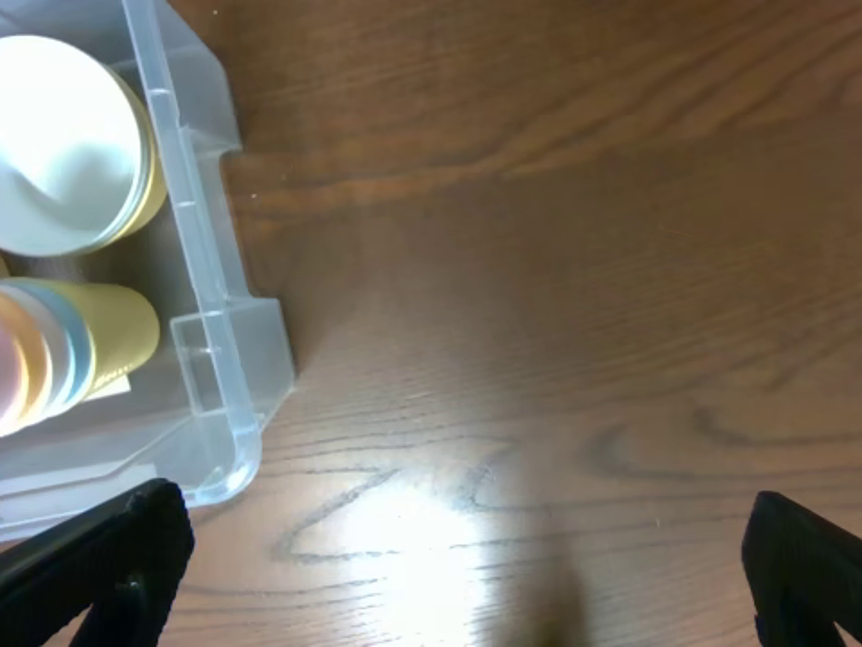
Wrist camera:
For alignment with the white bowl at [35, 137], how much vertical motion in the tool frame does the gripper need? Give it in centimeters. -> 2.8 cm up.
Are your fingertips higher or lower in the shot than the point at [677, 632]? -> Higher.
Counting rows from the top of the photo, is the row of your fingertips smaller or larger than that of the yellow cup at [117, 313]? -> Larger.
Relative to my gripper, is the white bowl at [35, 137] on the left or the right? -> Left.
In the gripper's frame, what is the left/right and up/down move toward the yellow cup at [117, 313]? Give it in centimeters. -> 20.4 cm left, then 6.8 cm down.
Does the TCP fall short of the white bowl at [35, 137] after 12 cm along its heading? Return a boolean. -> True
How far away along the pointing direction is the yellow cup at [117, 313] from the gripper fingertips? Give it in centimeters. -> 24.2 cm.
